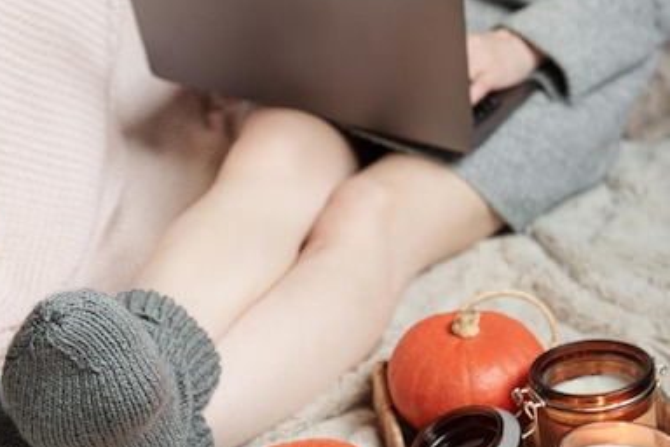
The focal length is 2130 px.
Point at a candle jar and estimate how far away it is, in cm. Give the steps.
Location: (587, 391)
Endpoints: (527, 416), (655, 362)
Size in pixels = sqrt((655 - 527)^2 + (416 - 362)^2) = 139 px
True size ≈ 9.8 cm
Depth = focal length * true size / size in pixels = 2130 * 9.8 / 139 = 150.2 cm
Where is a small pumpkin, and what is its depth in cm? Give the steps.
Location: (463, 360)
Endpoints: (389, 395), (552, 318)
Size in pixels = sqrt((552 - 389)^2 + (395 - 318)^2) = 180 px
True size ≈ 13.4 cm
Depth = focal length * true size / size in pixels = 2130 * 13.4 / 180 = 158.6 cm
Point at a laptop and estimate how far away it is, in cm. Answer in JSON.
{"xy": [306, 30], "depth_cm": 178.3}
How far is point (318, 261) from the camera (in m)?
1.754
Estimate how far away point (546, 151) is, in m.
1.940
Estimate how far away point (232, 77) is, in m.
1.913
